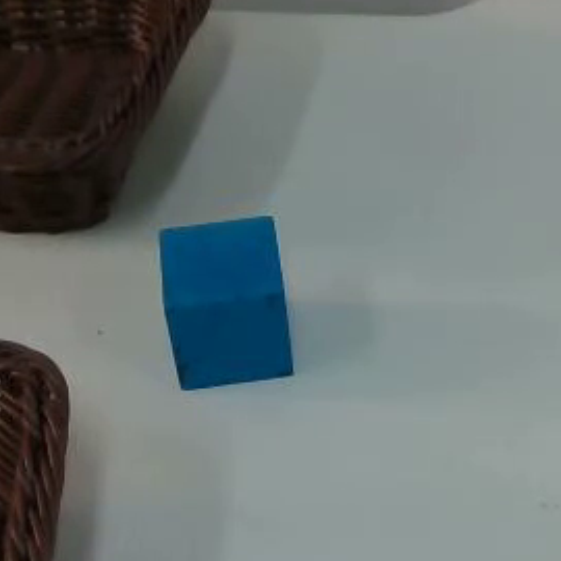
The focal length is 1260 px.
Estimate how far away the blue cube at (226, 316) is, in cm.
52.6
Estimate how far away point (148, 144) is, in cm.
65.1
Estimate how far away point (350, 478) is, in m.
0.500
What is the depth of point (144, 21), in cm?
66.6
